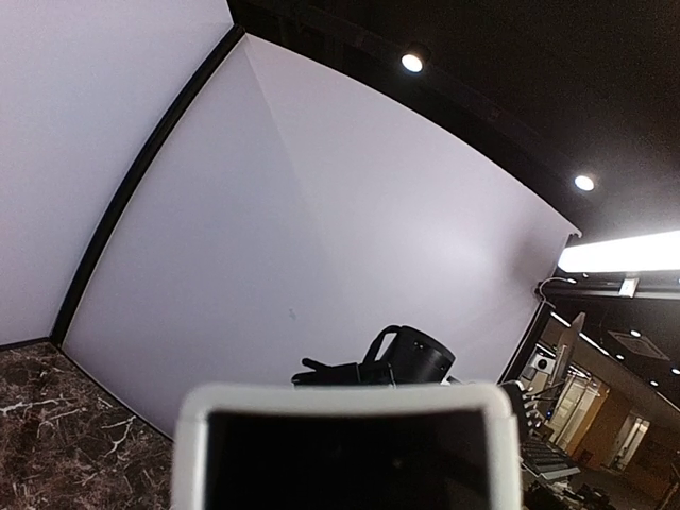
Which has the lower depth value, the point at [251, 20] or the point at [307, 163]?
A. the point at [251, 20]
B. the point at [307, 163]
B

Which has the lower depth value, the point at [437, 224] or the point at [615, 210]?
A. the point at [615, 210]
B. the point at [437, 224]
B

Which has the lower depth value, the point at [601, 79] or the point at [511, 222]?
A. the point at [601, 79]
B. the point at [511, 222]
B

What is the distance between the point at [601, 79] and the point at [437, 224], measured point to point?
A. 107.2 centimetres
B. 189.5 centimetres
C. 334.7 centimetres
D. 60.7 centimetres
B

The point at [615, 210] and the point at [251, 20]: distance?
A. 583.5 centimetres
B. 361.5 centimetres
B

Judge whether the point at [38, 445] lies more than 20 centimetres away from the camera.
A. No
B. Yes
B

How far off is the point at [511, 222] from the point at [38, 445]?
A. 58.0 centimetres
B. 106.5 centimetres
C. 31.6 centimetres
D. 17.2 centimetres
B

